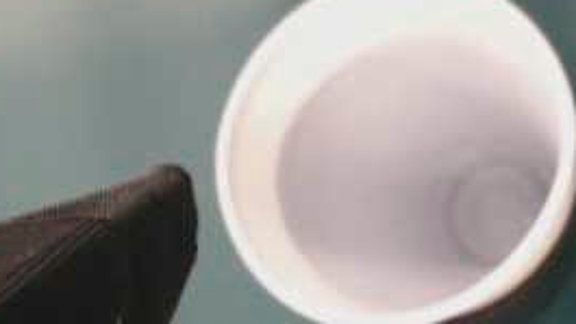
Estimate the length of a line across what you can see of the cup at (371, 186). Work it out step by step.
Real size ≈ 7.9 cm
Opposite edges: (272, 293), (530, 19)
Size in pixels = sqrt((530 - 272)^2 + (293 - 19)^2) = 376 px
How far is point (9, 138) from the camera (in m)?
0.39
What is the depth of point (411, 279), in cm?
33.1
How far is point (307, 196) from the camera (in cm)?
31.8
